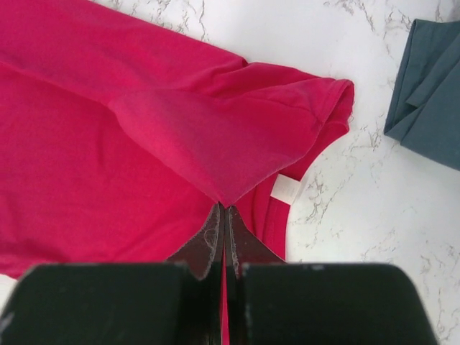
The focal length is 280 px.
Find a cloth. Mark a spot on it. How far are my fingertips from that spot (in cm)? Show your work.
Where the fingertips would meet: pixel (225, 212), depth ~ 14.9 cm
Cloth: pixel (424, 114), depth ~ 27.2 cm
Ahead = object depth - fingertip depth = 27.2 - 14.9 = 12.3 cm
Right of the fingertips ~ 19.4 cm
Down from the fingertips ~ -7.8 cm
Total distance = sqrt(ahead**2 + right**2 + down**2) = sqrt(12.3**2 + 19.4**2 + (-7.8)**2) = 24.3 cm
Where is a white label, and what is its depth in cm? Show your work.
Location: (286, 188)
Edge pixels: (274, 184), (297, 194)
Size in the image = sqrt((297 - 274)**2 + (194 - 184)**2) = 25 px
Physical size ~ 2.5 cm
Distance = focal length * physical size / size in the image = 280 * 2.5 / 25 = 28.0 cm
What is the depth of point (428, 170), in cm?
30.2
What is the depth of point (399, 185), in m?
0.30
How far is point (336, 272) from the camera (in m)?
0.03
